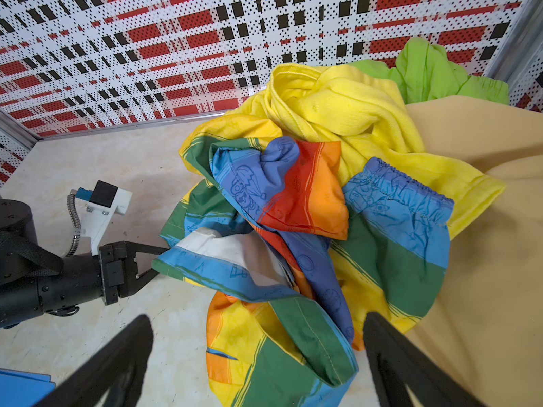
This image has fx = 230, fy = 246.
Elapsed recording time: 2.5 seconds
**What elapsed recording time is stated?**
The stated elapsed recording time is 2.5 seconds.

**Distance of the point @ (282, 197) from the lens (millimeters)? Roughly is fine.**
190

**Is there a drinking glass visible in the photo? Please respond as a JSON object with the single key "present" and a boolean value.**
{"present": false}

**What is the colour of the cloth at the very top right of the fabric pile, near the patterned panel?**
Lime green

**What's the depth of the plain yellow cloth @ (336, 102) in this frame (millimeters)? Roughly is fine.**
235

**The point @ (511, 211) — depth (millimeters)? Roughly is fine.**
202

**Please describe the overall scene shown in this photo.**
A pile of crumpled, brightly coloured fabric lies on a pale surface, with a tan cloth on the right. A black robotic arm with a gripper reaches in from the left, and two dark fingers are visible at the lower edge. Behind the pile stands a perforated panel with a red, black and white pattern.

